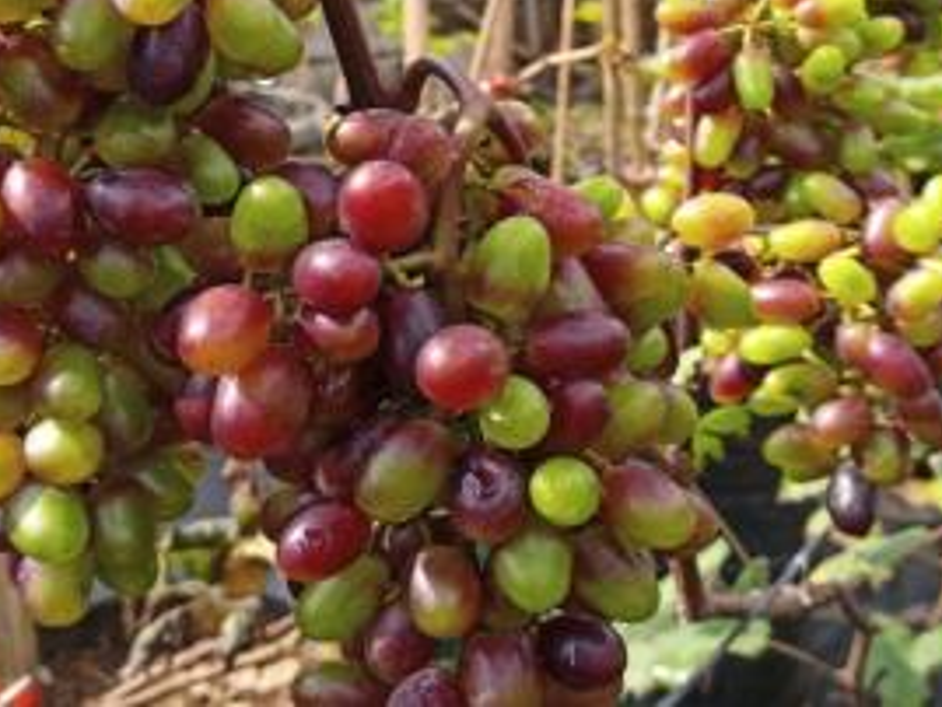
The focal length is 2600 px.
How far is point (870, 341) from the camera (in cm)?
94.4
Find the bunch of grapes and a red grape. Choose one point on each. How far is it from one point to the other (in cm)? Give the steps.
Bunch of grapes: at (57, 183), depth ≈ 63.4 cm
Red grape: at (383, 208), depth ≈ 63.5 cm
Gap in the image plane ≈ 8.0 cm
Depth gap = 63.5 - 63.4 = 0.1 cm
Straight-line distance = √(gap in the image plane² + depth gap²) = √(8.0² + 0.1²) = 8.0 cm
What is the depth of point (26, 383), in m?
0.653
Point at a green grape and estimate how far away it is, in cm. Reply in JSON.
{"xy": [250, 29], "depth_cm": 63.6}
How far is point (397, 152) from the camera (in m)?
0.645
